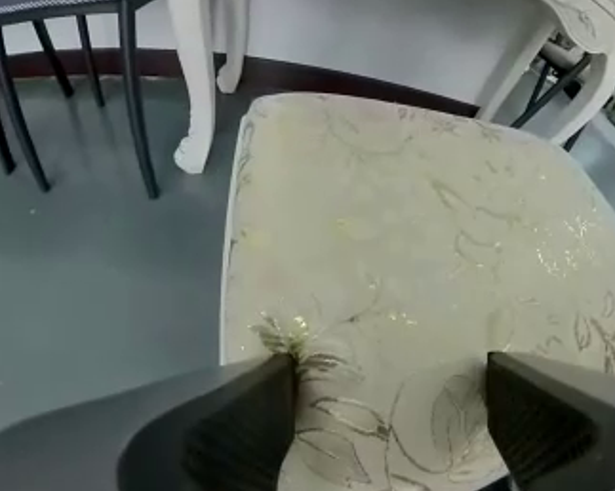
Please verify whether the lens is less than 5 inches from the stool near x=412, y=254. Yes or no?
yes
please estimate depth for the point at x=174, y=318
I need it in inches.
20.6 inches
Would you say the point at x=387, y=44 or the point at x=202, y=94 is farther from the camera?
the point at x=387, y=44
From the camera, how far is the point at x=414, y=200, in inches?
4.4 inches
